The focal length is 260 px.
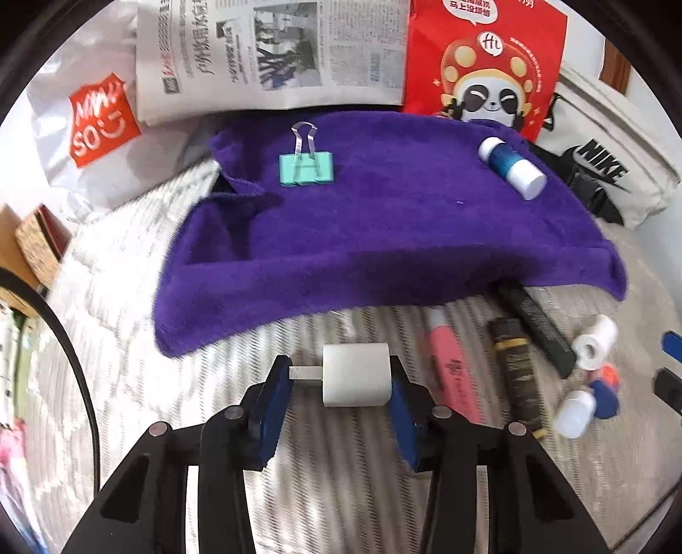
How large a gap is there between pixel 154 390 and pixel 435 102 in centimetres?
36.9

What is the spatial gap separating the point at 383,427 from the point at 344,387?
0.04 meters

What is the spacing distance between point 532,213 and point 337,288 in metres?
0.21

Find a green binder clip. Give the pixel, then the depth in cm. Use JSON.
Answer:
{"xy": [305, 168], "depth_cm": 19.5}

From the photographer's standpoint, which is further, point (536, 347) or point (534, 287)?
point (534, 287)

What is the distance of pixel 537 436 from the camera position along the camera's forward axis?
0.09 meters

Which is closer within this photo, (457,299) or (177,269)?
(177,269)

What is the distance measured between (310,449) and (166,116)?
0.23 meters

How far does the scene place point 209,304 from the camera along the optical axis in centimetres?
12.0

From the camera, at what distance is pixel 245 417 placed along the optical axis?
7.5cm

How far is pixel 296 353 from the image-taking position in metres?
0.13

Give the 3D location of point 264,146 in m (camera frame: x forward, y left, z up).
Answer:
(0.220, 0.071, 0.145)

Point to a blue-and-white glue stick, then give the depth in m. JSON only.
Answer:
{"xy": [511, 166], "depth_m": 0.197}

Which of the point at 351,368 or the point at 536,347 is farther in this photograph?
the point at 536,347

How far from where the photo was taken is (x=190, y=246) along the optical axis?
12.5 centimetres

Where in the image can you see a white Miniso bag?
(85,128)

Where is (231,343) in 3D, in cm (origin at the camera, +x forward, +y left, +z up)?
(13.6, 5.9, -2.7)

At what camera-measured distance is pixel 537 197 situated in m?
0.20

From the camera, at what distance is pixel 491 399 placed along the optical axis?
0.12 m

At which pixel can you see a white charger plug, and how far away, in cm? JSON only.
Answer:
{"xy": [356, 375], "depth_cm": 10.0}

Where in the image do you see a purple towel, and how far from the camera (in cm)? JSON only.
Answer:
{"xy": [383, 238], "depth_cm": 16.9}

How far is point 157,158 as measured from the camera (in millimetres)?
198
